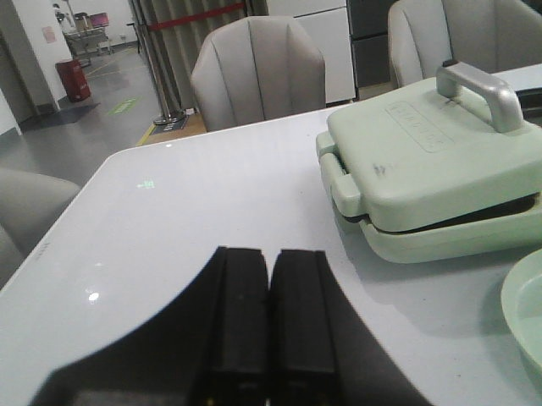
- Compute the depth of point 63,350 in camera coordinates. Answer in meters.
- 0.402 meters
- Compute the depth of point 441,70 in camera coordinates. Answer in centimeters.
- 46.0 centimeters
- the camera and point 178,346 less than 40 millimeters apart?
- no
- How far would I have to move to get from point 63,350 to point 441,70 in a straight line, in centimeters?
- 48.5 centimeters
